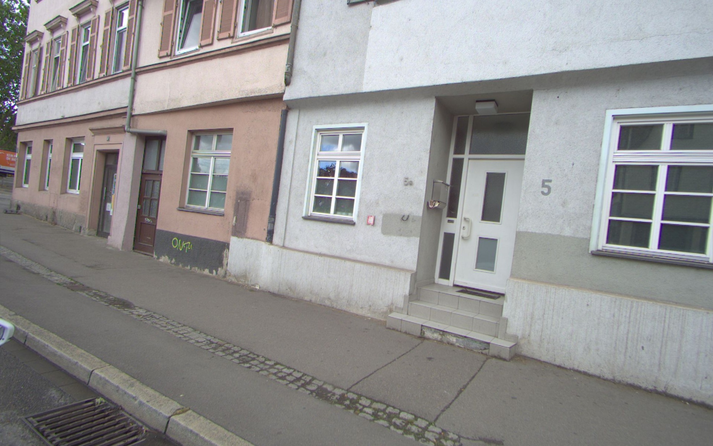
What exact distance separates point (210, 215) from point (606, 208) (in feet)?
23.8

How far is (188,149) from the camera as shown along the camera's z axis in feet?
28.7

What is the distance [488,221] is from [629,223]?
6.47 ft

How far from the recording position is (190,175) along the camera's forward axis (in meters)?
8.84

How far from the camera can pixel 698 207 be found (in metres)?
4.03

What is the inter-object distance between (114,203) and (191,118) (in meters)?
4.22

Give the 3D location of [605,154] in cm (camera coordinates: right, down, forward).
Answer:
(302, -92, 447)

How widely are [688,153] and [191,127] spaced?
8.99 m

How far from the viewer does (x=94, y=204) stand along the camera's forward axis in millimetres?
11136

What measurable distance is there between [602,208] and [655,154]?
0.80 meters

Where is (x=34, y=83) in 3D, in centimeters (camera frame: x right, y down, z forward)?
(-1260, -560, 1426)

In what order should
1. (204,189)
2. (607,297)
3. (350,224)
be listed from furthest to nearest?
(204,189)
(350,224)
(607,297)

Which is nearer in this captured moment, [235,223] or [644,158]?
[644,158]

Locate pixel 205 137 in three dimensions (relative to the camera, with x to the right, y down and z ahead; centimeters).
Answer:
(-360, -216, 865)

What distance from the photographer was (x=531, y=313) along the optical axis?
4594 millimetres

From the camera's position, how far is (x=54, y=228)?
11.9 m

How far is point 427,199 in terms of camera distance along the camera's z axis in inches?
223

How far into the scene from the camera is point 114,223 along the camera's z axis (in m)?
10.1

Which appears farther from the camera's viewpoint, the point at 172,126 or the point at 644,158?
the point at 172,126

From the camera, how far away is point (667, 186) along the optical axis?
4164 millimetres

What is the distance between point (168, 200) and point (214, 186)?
1453 mm

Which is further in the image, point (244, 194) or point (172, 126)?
point (172, 126)

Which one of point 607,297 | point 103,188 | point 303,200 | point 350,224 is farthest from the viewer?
point 103,188
